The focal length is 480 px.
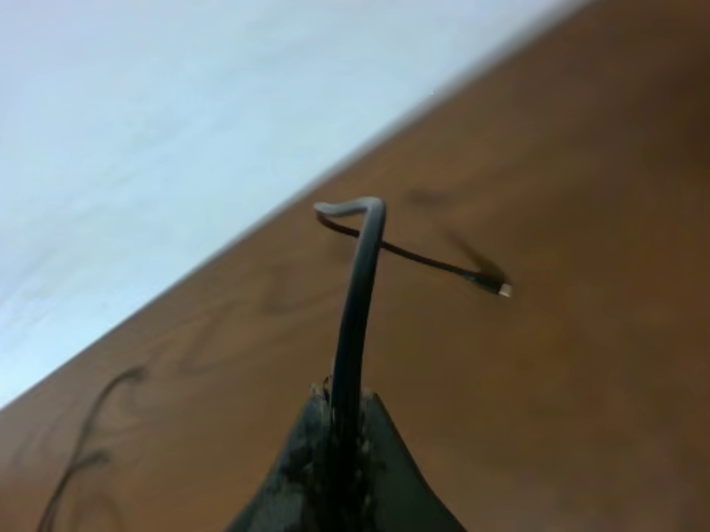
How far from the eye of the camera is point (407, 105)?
41.5cm

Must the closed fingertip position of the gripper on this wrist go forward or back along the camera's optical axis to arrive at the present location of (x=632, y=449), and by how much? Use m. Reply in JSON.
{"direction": "forward", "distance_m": 0.172}

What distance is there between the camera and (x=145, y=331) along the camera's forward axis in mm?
563

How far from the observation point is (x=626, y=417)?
10.70 inches

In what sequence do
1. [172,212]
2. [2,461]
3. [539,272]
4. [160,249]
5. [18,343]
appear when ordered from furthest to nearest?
[2,461] > [18,343] > [160,249] > [172,212] > [539,272]

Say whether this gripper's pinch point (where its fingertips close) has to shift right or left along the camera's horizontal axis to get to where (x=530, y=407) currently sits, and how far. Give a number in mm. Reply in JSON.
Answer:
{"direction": "right", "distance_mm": 113}

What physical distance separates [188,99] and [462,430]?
0.996 feet

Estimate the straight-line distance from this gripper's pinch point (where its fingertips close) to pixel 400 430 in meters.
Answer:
0.27

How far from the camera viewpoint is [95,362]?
24.09 inches

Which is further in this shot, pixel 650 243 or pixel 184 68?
pixel 184 68

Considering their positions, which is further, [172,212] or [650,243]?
[172,212]

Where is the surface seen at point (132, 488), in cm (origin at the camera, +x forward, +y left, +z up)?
(50.5, 24.0, -24.0)

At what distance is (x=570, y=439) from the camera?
0.28 meters

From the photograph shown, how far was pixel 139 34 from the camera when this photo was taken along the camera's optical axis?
0.969ft

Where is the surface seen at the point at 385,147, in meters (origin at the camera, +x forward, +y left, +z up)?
(0.421, -0.026, 0.104)

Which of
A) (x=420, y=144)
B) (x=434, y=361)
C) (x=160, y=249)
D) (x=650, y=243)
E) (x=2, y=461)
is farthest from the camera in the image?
(x=2, y=461)

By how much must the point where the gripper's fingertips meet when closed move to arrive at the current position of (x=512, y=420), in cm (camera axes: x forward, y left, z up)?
(21.0, -10.3, -6.3)

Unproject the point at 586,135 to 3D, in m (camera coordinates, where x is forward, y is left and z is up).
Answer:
(0.324, -0.154, 0.087)

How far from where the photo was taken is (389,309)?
0.38 m

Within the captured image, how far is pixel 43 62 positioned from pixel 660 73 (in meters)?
0.39

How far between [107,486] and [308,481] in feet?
1.93

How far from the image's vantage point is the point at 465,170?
370mm

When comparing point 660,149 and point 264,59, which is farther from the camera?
point 264,59

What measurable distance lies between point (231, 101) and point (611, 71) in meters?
0.27

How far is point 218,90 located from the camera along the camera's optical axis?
34.7cm

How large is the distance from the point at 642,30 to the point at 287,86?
0.24 meters

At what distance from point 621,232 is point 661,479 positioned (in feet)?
0.45
